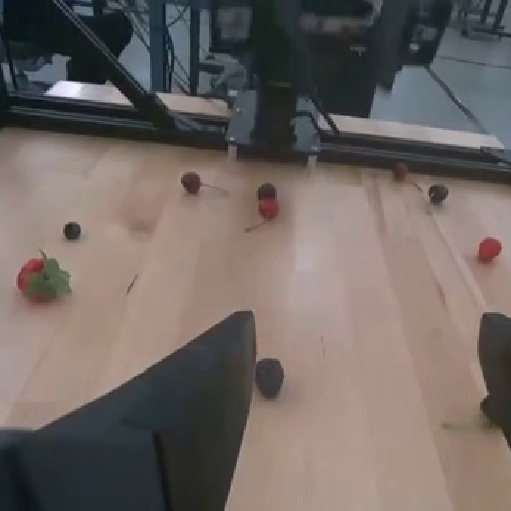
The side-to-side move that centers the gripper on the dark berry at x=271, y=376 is 4.2 cm to the left.
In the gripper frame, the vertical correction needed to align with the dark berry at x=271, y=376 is 14.0 cm down.
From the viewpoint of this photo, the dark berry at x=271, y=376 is 34.1 cm away.
